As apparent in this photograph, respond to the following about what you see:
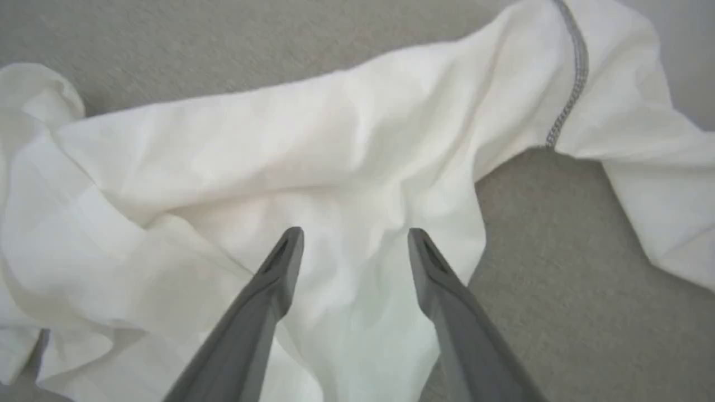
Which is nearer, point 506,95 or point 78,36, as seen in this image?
point 506,95

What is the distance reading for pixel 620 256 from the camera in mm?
173

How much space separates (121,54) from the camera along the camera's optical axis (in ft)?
0.64

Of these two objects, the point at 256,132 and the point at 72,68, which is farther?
the point at 72,68

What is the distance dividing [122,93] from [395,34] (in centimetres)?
20.6

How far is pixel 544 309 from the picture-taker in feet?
0.52

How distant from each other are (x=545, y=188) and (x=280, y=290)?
0.619 feet

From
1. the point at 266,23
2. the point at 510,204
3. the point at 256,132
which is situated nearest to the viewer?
the point at 256,132

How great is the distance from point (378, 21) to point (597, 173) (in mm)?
205

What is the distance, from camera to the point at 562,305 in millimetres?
160

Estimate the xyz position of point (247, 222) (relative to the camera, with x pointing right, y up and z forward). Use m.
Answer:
(-0.061, -0.013, 0.158)

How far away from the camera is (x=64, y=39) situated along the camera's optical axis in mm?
200

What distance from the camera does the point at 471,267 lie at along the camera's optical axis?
15.9 centimetres

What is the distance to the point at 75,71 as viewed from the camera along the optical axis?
0.19 metres

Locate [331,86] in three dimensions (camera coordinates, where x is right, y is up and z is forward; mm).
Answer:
(-13, 62, 152)

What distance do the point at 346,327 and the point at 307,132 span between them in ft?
0.35

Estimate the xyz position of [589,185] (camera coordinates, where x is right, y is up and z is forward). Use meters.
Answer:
(0.166, 0.010, 0.189)

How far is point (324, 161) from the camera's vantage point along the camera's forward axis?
0.496ft

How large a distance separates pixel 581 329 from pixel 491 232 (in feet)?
0.25

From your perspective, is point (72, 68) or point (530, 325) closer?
point (530, 325)

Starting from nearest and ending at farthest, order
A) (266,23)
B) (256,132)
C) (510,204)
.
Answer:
(256,132) < (510,204) < (266,23)

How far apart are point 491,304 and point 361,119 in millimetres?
129

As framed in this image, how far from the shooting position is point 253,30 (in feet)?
0.69
